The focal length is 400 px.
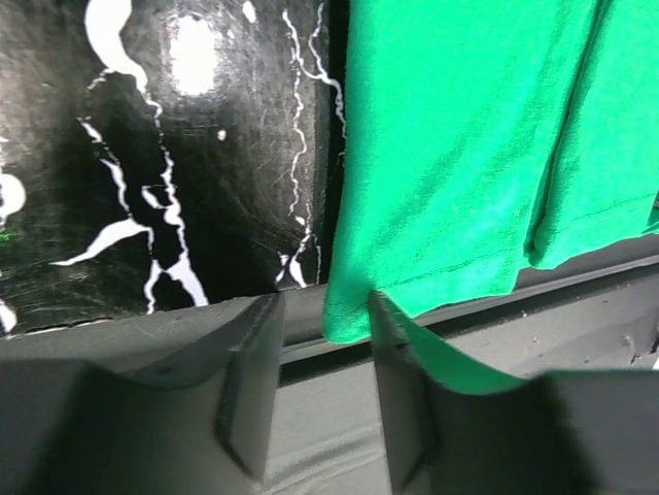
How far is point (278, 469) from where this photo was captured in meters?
0.173

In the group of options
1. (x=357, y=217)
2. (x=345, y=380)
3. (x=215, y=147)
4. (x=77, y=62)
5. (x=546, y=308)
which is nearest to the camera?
(x=77, y=62)

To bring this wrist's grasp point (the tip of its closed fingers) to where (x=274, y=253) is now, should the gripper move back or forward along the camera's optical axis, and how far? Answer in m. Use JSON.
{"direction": "back", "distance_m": 0.021}

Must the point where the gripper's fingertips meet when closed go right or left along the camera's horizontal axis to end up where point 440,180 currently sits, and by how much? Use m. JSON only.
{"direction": "right", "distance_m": 0.040}

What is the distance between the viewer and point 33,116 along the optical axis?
0.085m

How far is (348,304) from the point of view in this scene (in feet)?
0.477

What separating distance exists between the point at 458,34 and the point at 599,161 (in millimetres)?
105

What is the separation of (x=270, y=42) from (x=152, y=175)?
4.5cm

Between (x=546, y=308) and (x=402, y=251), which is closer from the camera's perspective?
(x=402, y=251)

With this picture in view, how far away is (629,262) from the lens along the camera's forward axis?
26.8 cm

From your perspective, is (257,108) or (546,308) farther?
(546,308)

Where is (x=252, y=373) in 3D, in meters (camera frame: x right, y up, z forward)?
(-0.017, -0.027, 0.088)

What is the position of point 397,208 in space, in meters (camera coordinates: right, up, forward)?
(0.023, 0.014, 0.137)

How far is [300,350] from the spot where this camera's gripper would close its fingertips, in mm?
24

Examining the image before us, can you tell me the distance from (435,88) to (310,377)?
11.5 cm

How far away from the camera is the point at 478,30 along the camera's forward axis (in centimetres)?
12.2

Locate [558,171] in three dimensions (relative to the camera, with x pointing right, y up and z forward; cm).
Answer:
(9.6, 3.4, 16.8)

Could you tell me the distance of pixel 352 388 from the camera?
0.576 ft

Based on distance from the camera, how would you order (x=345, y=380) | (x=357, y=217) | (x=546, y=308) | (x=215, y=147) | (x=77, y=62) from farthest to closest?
(x=546, y=308), (x=345, y=380), (x=357, y=217), (x=215, y=147), (x=77, y=62)

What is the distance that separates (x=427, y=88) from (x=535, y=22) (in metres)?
0.048

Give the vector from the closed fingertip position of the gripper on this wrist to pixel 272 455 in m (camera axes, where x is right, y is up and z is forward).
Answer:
(-0.023, -0.066, 0.018)

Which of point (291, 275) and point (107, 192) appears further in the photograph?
point (291, 275)

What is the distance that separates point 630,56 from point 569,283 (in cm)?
13.0

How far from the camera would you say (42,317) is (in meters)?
0.103

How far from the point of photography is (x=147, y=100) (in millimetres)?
94

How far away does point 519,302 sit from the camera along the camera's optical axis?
0.223m

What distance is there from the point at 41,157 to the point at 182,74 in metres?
0.037
